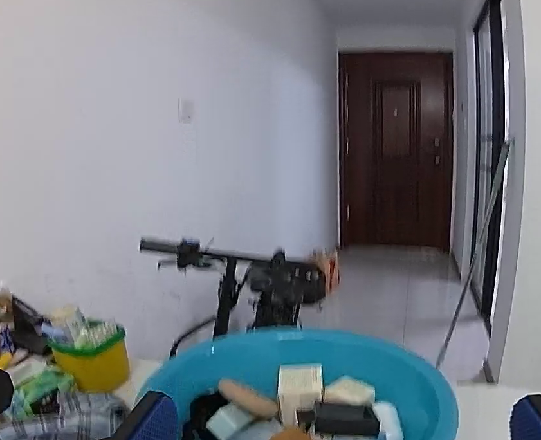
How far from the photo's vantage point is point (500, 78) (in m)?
2.051

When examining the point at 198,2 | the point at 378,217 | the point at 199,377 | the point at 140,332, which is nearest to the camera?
the point at 199,377

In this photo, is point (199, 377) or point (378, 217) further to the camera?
point (378, 217)

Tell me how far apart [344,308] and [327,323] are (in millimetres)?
285

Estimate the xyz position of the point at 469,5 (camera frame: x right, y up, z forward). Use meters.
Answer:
(1.446, 1.778, 2.520)

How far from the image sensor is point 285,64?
8.099ft

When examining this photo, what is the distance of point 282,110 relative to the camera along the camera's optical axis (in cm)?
244.9

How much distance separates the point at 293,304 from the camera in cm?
167.4

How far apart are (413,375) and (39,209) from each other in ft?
2.884

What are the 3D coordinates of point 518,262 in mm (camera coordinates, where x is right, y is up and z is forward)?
(964, -143, 1328)

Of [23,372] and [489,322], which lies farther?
[489,322]

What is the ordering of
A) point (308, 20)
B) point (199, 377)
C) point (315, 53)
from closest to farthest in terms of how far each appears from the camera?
point (199, 377) < point (308, 20) < point (315, 53)

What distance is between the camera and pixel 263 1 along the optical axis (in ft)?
6.710

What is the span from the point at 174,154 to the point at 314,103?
79.60 inches

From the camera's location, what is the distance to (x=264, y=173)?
88.14 inches

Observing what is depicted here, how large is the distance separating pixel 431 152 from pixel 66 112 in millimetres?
3653

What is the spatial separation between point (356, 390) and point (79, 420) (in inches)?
14.08

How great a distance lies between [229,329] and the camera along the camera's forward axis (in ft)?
5.974

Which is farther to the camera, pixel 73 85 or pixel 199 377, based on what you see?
pixel 73 85

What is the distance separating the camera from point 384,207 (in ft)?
13.510

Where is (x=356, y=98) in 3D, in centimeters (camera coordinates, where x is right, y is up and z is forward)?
(85.9, 131.4, 401.0)

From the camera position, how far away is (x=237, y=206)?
1912mm

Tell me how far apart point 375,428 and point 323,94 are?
3411 mm
